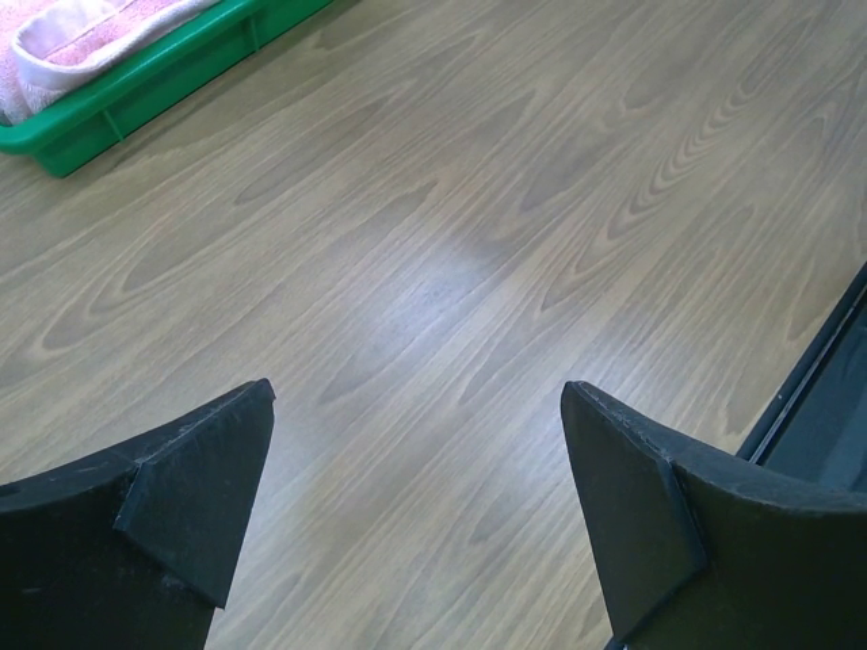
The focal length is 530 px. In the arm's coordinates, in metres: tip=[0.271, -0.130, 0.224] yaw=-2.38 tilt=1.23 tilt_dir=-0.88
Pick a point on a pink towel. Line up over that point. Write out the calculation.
Pink towel: at (68, 41)
Going straight down, the gripper lands at: (372, 461)
Offset right in the picture ≈ -0.191 m
Offset up in the picture ≈ 0.230 m
Picture right, in the arm's axes = (cos(yaw), sin(yaw)) = (cos(-2.38), sin(-2.38)) = (-0.724, -0.690)
Picture up, in the arm's axes = (-sin(yaw), cos(yaw)) = (0.690, -0.724)
Move = offset right × picture right + offset up × picture up = -0.191 × (-0.724, -0.690) + 0.230 × (0.690, -0.724) = (0.297, -0.035) m
Goal = tip + move = (0.271, -0.130) + (0.297, -0.035) = (0.568, -0.165) m
Distance to move = √(0.297² + (-0.035)²) = 0.299 m
Lined up to begin with (within 0.02 m)? 0.299 ≥ 0.02, so no
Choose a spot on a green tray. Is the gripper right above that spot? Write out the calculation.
Green tray: at (103, 111)
Going straight down, the gripper lands at: (372, 461)
Offset right in the picture ≈ -0.185 m
Offset up in the picture ≈ 0.215 m
Picture right, in the arm's axes = (cos(yaw), sin(yaw)) = (cos(-2.38), sin(-2.38)) = (-0.724, -0.690)
Picture up, in the arm's axes = (-sin(yaw), cos(yaw)) = (0.690, -0.724)
Move = offset right × picture right + offset up × picture up = -0.185 × (-0.724, -0.690) + 0.215 × (0.690, -0.724) = (0.282, -0.028) m
Goal = tip + move = (0.271, -0.130) + (0.282, -0.028) = (0.553, -0.158) m
Distance to move = √(0.282² + (-0.028)²) = 0.283 m
Lined up (within 0.02 m)? 0.283 ≥ 0.02, so no
